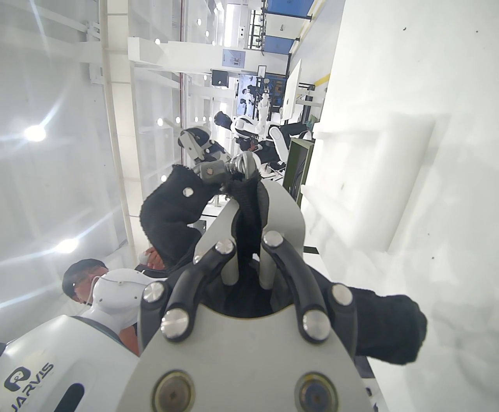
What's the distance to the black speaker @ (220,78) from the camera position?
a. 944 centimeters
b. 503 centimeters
b
